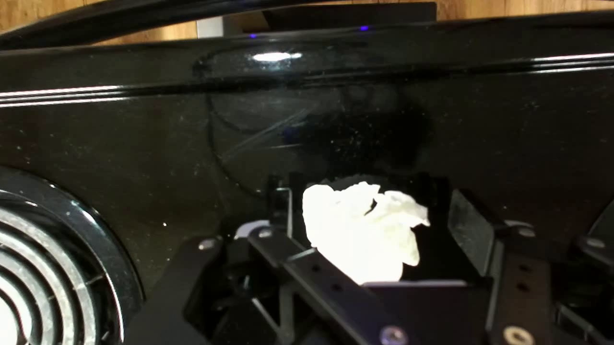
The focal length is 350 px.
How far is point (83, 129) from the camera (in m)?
0.197
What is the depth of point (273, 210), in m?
0.140
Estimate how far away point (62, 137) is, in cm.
19.8
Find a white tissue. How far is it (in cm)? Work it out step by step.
Location: (365, 242)
Endpoints: (307, 236), (410, 229)
Span in pixels = sqrt((410 - 307)**2 + (236 - 229)**2) = 103 px
Physical span ~ 5.7 cm
Depth = focal length * physical span / span in pixels = 350 * 5.7 / 103 = 19.4 cm
